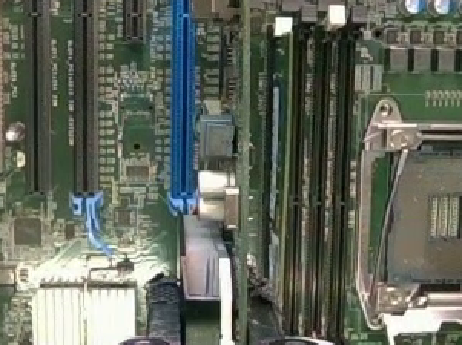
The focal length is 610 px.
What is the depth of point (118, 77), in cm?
25.7
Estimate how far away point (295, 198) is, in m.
0.261
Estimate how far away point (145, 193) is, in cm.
26.2
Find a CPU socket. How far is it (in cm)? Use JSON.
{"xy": [448, 216], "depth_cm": 26.4}
